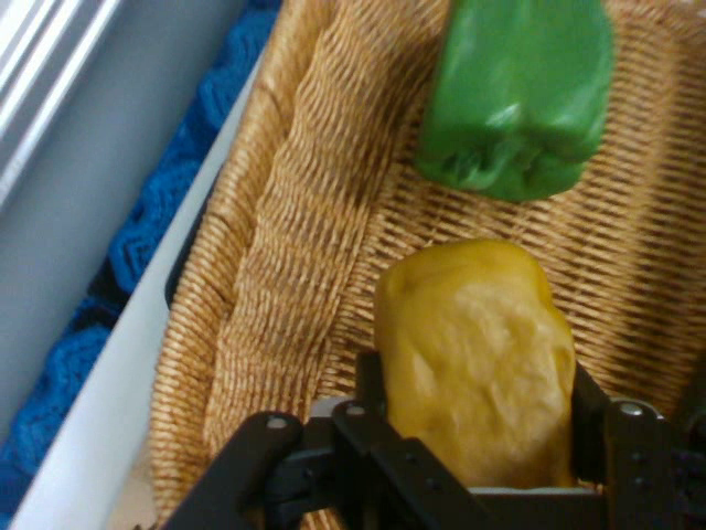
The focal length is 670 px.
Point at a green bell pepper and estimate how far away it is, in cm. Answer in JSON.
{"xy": [513, 122], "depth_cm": 23.0}
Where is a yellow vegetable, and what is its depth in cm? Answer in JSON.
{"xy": [474, 341], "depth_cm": 15.4}
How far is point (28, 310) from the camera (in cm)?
51.1
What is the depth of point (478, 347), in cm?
15.3
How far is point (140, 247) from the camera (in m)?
0.542
